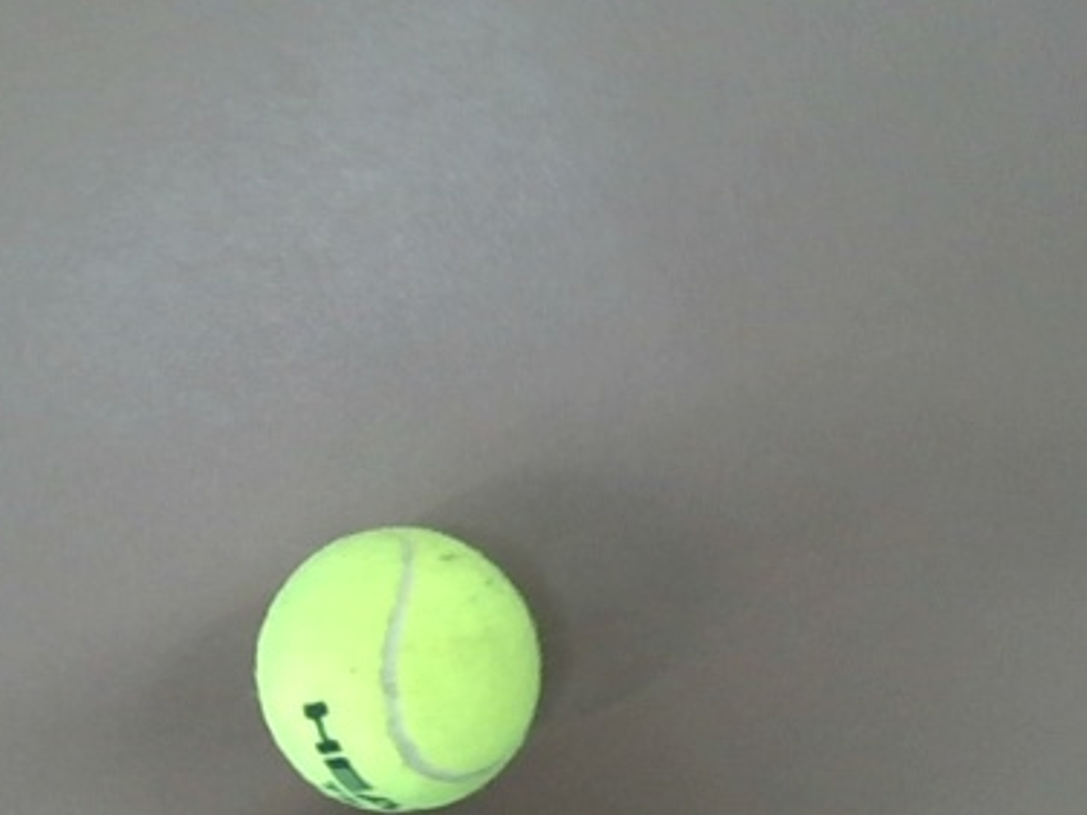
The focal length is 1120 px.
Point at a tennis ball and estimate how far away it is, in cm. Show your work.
Position in the image: (394, 645)
Edge pixels: (297, 569), (498, 769)
Size in the image = √((498 − 297)² + (769 − 569)²) = 284 px
Actual size ≈ 6.4 cm
Distance from the camera = focal length × actual size ÷ size in the image = 1120 × 6.4 ÷ 284 = 25.2 cm
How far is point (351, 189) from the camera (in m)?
0.28
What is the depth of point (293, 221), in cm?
27.7
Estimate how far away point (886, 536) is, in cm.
28.6
